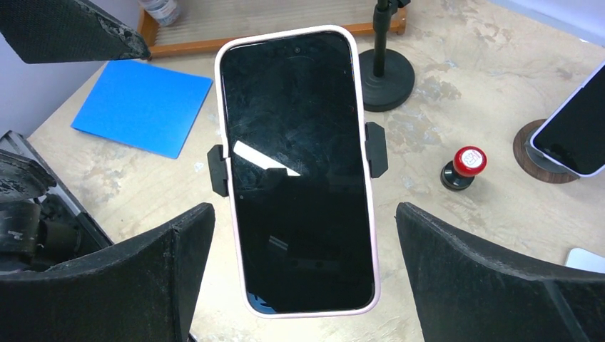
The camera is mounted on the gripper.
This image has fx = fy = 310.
Question: What's the depth of the phone at (296,164) in this frame?
Options: 7.4 centimetres | 10.9 centimetres | 16.0 centimetres
Answer: 16.0 centimetres

Question: depth from camera for the red stamp at (464,165)
Options: 64.1 centimetres | 36.4 centimetres
Answer: 36.4 centimetres

Question: If you measured straight from the red stamp at (464,165) to the phone at (296,164) with a ruler, what would you get?
Options: 27.8 centimetres | 13.9 centimetres
Answer: 27.8 centimetres

Question: Pixel (11,149) vs pixel (322,261), which is nearer the lens?
Options: pixel (11,149) | pixel (322,261)
Answer: pixel (322,261)

Question: Depth estimate for pixel (231,144), please.
Options: 34.3 centimetres | 16.3 centimetres | 72.0 centimetres | 7.8 centimetres
Answer: 16.3 centimetres

Question: Estimate depth: pixel (297,159).
Options: 4.6 centimetres | 16.0 centimetres | 30.0 centimetres | 8.6 centimetres
Answer: 16.0 centimetres

Question: Hey, which is nearer the camera, pixel (319,209) or pixel (355,27)?
Options: pixel (355,27) | pixel (319,209)
Answer: pixel (319,209)

